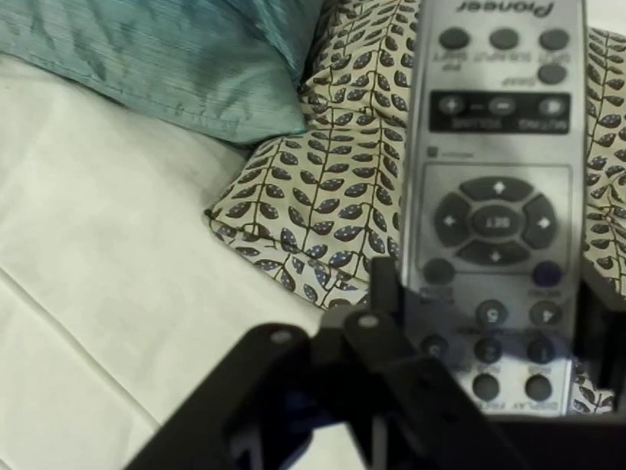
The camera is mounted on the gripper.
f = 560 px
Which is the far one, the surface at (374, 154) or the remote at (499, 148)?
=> surface at (374, 154)
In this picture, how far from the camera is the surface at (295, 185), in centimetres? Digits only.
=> 44.8
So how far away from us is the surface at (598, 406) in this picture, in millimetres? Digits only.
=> 432
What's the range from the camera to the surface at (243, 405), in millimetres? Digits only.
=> 98
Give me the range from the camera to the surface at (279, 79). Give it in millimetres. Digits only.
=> 522
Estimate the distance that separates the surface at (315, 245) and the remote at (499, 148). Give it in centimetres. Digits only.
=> 29.5
